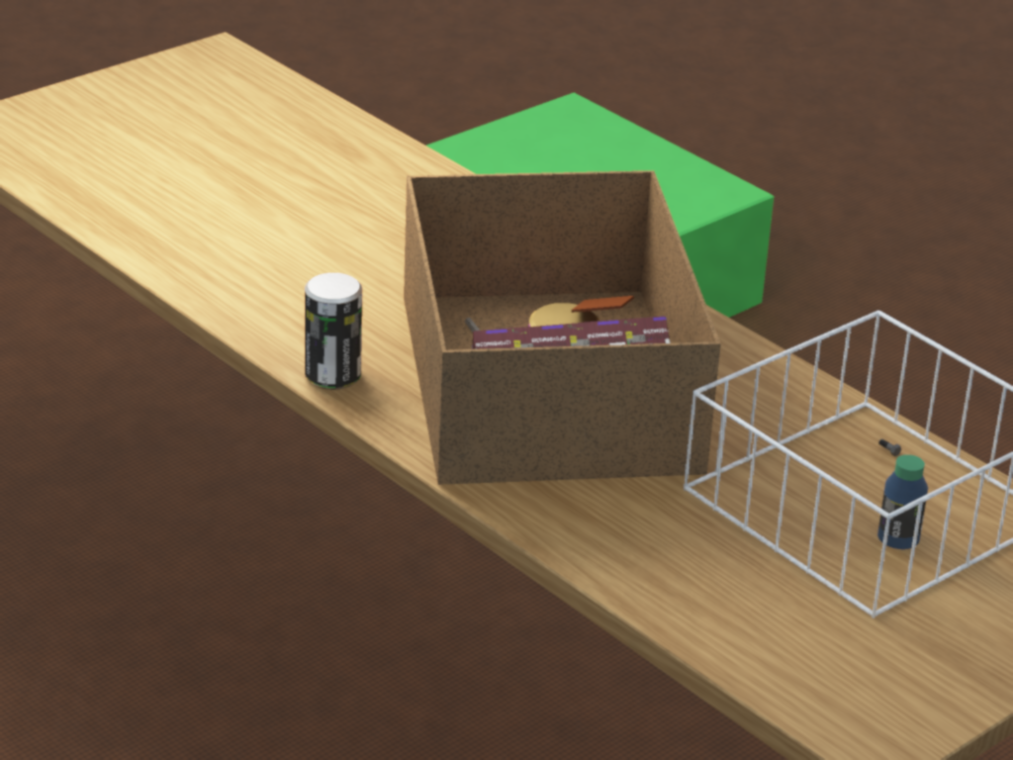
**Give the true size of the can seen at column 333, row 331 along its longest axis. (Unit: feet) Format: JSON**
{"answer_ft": 0.4}

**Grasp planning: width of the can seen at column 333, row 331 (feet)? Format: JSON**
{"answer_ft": 0.2}

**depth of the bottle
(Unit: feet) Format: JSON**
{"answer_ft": 8.5}

